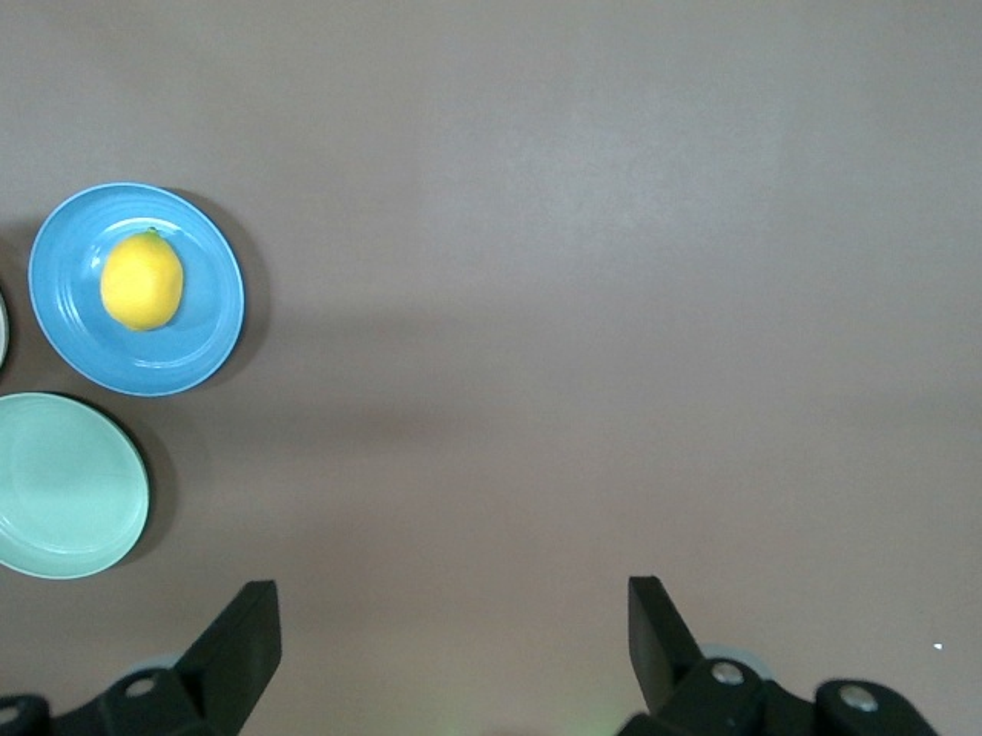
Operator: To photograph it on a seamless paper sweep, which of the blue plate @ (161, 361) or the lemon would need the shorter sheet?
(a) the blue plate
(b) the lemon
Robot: b
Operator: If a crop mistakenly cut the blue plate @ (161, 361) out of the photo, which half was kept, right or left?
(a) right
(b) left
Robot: a
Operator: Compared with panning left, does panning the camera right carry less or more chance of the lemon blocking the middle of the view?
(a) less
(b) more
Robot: a
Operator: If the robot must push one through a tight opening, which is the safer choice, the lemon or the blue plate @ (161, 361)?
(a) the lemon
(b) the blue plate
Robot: a
